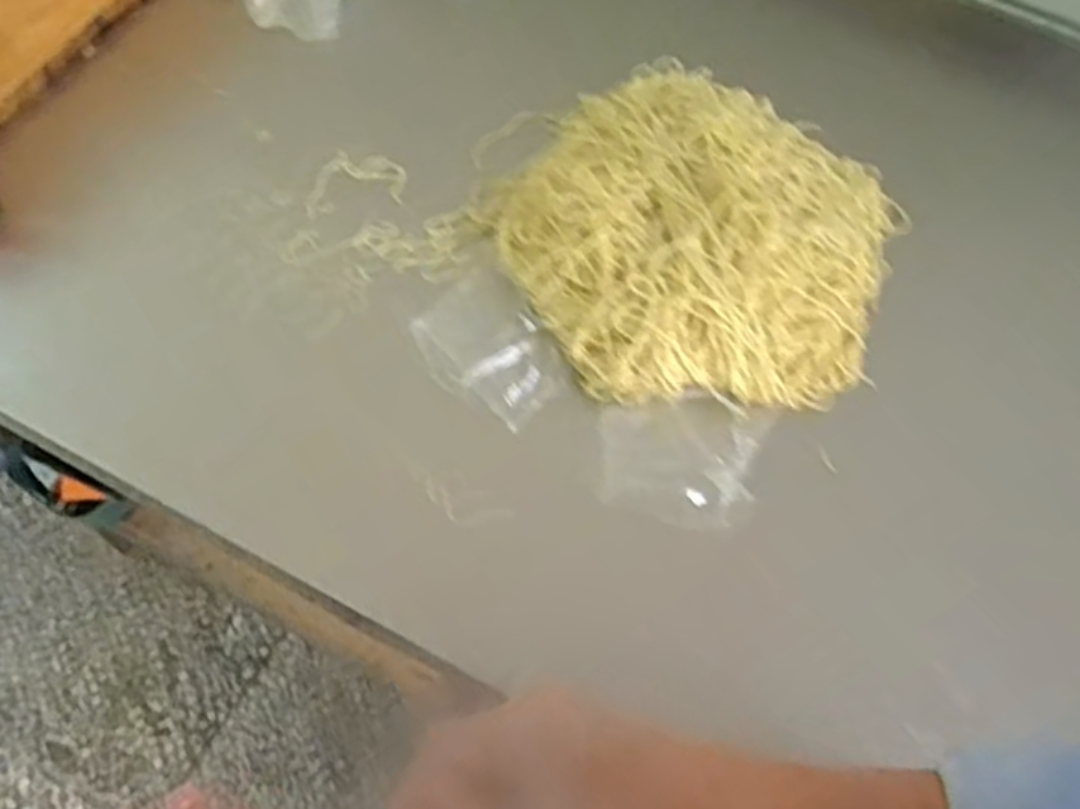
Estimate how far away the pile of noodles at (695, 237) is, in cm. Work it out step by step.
Opposite edges: (490, 224), (900, 224)
Real size ≈ 35.5 cm
Size in the image = 900 - 490 = 410 px
Focal length ≈ 920 px
Distance from the camera = focal length × real size / size in the image = 920 × 35.5 / 410 = 79.7 cm
